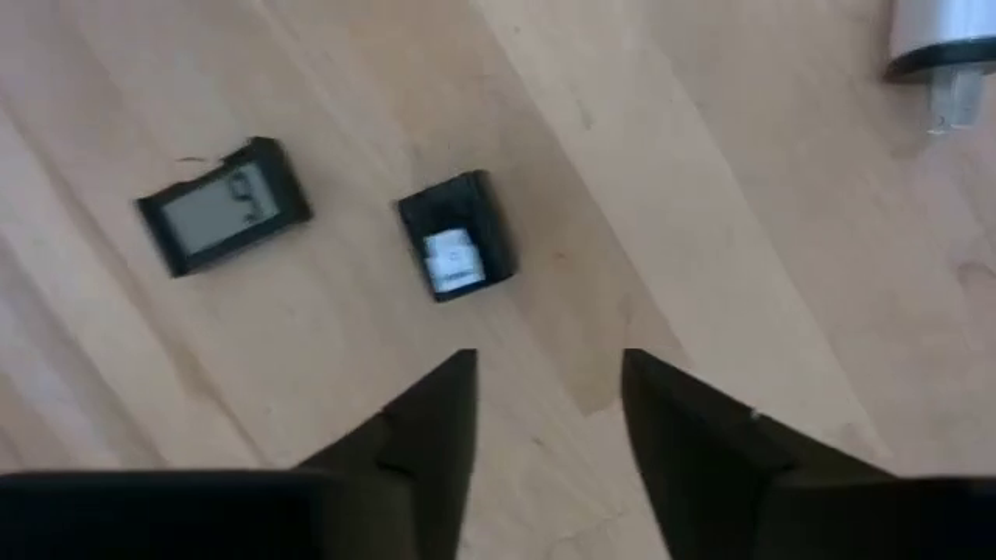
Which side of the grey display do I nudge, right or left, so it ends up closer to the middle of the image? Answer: left
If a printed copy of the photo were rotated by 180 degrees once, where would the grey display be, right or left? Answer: right
